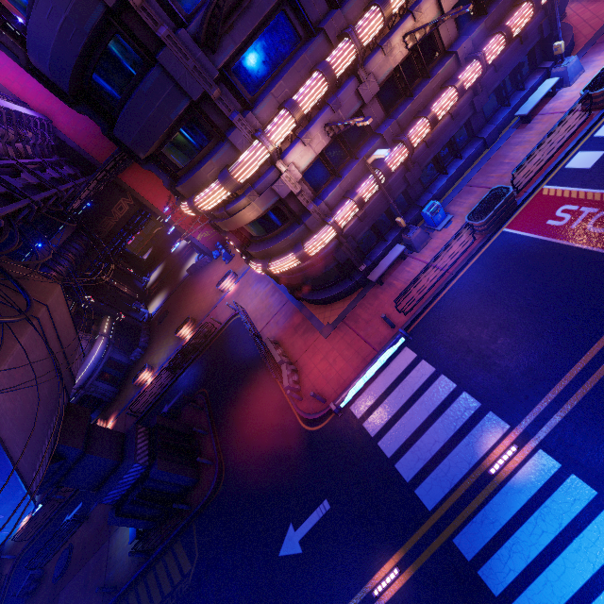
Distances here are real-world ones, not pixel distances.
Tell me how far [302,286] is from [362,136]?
8962 millimetres

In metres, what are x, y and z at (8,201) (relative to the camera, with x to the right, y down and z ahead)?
(-13.73, -4.70, 14.11)

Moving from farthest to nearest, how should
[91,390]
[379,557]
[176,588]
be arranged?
[91,390] > [176,588] > [379,557]

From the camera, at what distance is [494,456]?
31.2 ft

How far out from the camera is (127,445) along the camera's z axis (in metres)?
16.5

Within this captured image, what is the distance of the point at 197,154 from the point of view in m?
12.5

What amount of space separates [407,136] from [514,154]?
6411 millimetres

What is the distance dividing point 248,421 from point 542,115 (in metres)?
22.9

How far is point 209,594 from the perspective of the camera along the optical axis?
1316 cm

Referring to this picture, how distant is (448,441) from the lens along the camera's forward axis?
1055 cm

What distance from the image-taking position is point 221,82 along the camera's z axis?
1116 centimetres

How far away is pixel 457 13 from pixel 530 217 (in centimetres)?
829

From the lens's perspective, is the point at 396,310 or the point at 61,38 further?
the point at 396,310

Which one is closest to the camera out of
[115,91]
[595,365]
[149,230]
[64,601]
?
[595,365]

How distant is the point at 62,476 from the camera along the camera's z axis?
47.6 feet

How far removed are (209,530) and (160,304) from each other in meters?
31.0

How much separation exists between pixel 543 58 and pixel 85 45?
21948 mm

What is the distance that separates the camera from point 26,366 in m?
12.2

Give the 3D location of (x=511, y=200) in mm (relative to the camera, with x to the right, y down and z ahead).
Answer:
(9382, -4554, 13555)

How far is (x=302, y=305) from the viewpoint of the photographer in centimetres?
2003

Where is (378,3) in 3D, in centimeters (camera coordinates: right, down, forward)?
(282, -1095, 1107)

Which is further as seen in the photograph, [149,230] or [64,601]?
[149,230]
